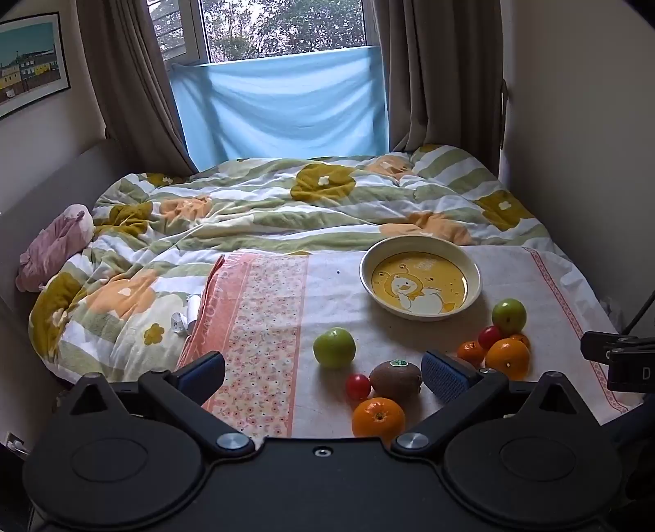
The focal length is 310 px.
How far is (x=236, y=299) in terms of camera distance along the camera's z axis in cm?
49.5

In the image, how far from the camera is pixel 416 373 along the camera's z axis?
13.67 inches

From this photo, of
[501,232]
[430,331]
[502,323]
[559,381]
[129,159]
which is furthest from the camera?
[129,159]

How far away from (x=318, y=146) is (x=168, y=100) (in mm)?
885

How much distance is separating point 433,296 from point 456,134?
1197 millimetres

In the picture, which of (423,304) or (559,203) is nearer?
(423,304)

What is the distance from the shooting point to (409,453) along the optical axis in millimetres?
58

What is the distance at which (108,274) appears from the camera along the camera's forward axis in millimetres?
745

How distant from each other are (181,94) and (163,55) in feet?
0.950

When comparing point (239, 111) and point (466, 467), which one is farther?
point (239, 111)

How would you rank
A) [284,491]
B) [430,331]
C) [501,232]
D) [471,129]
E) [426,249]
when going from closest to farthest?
[284,491] < [430,331] < [426,249] < [501,232] < [471,129]

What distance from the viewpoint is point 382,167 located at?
1.242 meters

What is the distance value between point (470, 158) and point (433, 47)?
1.777 ft

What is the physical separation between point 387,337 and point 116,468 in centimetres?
41.0

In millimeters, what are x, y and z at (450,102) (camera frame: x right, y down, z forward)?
(595, -849, 1153)

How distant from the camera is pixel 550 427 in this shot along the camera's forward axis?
5.5 cm

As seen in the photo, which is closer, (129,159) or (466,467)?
(466,467)

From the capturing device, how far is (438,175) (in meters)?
1.180

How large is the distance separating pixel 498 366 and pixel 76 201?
1.549 m

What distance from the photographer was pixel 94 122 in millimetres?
1131

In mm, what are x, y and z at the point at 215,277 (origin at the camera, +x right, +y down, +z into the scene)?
(-197, -12, 535)

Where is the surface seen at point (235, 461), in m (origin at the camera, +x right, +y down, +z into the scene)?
(-0.019, 0.038, 0.055)

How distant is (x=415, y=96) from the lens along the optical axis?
1.131 m
